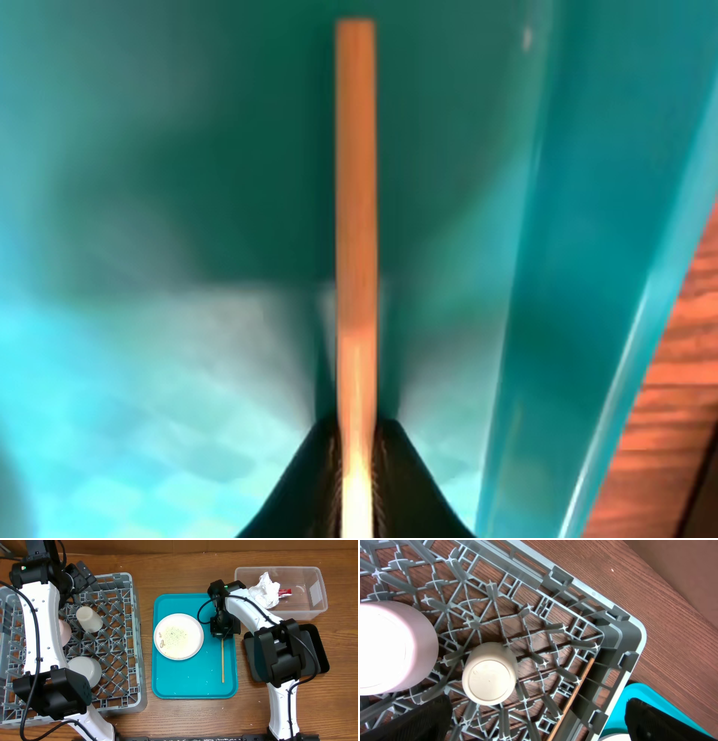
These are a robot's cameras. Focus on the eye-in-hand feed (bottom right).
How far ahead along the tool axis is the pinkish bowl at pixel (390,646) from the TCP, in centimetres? 9.7 centimetres.
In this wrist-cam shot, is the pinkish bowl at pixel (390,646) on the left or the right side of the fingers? Left.
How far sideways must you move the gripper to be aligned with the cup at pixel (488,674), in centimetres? Left: 5.3 centimetres.
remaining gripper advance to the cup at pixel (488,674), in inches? 3.4 inches.
